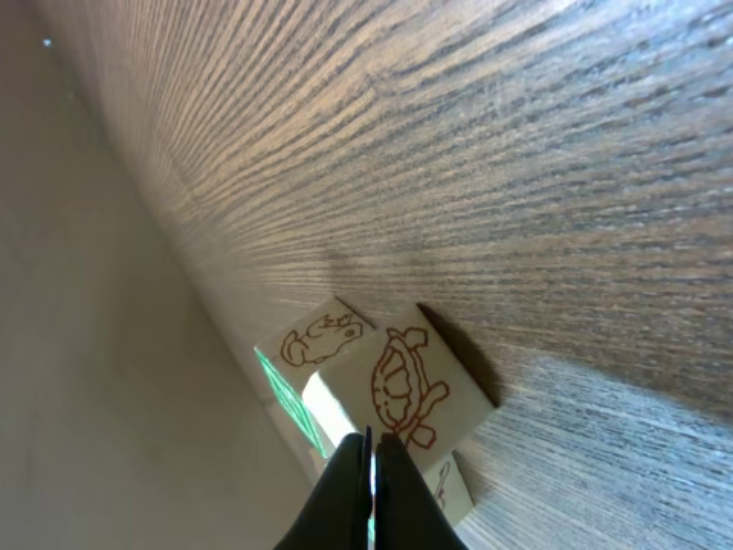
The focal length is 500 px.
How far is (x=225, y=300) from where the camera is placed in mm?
366

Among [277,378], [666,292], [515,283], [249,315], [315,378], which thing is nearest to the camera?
[666,292]

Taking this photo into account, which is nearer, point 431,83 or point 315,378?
point 431,83

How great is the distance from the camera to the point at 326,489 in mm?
69

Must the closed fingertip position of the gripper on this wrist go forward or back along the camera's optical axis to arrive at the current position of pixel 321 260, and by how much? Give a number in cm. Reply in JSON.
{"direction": "forward", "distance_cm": 5.8}

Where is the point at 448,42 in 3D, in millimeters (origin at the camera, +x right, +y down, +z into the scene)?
(11, -32, 68)

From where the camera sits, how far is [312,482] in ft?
1.801

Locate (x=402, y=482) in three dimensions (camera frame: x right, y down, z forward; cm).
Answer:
(0.5, 3.0, 7.1)

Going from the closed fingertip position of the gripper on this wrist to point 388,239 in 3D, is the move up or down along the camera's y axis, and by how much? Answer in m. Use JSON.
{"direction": "up", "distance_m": 0.042}

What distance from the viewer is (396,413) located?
10.2 cm

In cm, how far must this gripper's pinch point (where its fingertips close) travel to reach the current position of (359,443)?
1.1

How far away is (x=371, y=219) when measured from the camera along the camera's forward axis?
113 millimetres

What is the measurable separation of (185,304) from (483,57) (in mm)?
481

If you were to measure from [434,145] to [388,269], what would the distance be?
0.042m

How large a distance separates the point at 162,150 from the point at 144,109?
23 millimetres

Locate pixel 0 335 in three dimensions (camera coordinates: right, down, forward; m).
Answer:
(-0.325, 0.054, 0.441)

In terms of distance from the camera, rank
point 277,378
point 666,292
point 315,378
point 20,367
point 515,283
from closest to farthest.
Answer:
point 666,292 → point 515,283 → point 315,378 → point 277,378 → point 20,367

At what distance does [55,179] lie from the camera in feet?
1.487

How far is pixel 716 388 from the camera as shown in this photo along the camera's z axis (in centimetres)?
6.1

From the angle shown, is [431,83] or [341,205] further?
[341,205]

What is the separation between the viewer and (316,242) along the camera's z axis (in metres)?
0.149

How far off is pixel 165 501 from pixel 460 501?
445mm

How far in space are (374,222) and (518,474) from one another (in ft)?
0.227

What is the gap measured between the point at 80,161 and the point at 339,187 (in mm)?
438

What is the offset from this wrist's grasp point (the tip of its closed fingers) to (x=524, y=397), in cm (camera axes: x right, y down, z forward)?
(3.1, -1.0, 0.4)

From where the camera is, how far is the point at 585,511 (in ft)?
0.334

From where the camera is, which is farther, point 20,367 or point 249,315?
point 20,367
